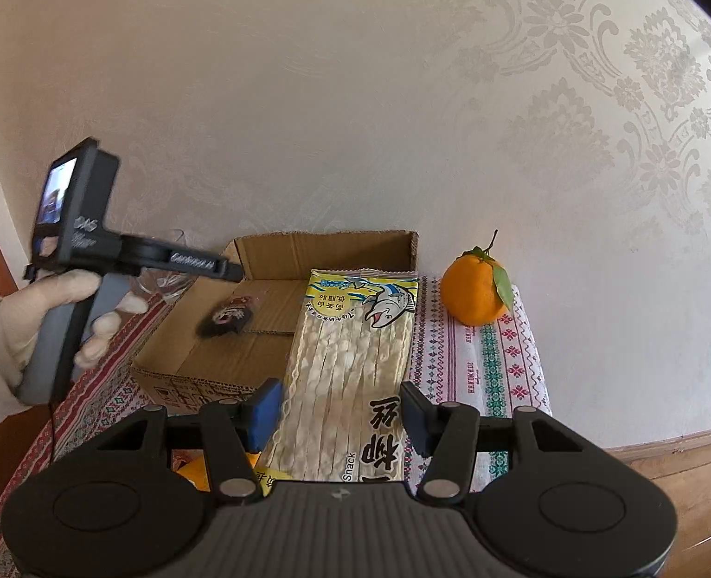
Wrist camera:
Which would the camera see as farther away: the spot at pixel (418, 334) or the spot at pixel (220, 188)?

the spot at pixel (220, 188)

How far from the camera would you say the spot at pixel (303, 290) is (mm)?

447 mm

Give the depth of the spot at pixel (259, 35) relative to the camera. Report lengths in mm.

318 mm

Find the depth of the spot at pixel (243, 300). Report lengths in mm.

405 mm

